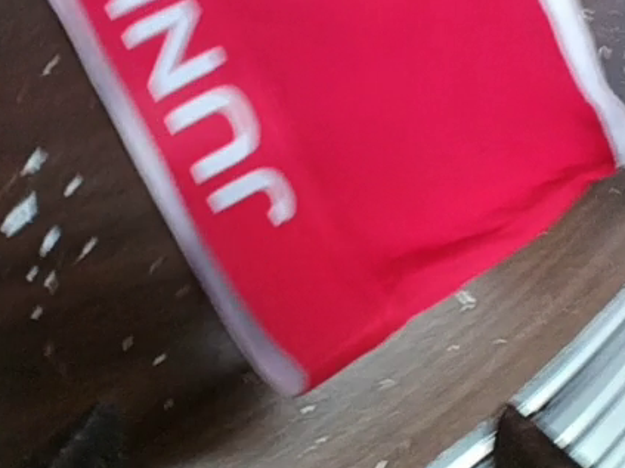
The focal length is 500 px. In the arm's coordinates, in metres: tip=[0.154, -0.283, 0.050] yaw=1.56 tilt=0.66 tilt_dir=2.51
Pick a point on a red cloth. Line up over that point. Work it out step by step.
Red cloth: pixel (381, 105)
Where the gripper would land: (247, 377)
Gap right in the image ≈ 0.040 m
Gap up in the image ≈ 0.079 m
Image right, in the arm's axes = (cos(yaw), sin(yaw)) = (cos(1.56), sin(1.56)) = (0.011, 1.000)
Image up, in the arm's axes = (-sin(yaw), cos(yaw)) = (-1.000, 0.011)
Move = gap right * image right + gap up * image up = 0.040 * (0.011, 1.000) + 0.079 * (-1.000, 0.011) = (-0.079, 0.041) m
Goal = tip + move = (0.154, -0.283) + (-0.079, 0.041) = (0.075, -0.242) m
Distance to move = sqrt((-0.079)^2 + 0.041^2) = 0.089 m
Already lined up (within 0.02 m)? 0.089 >= 0.02, so no
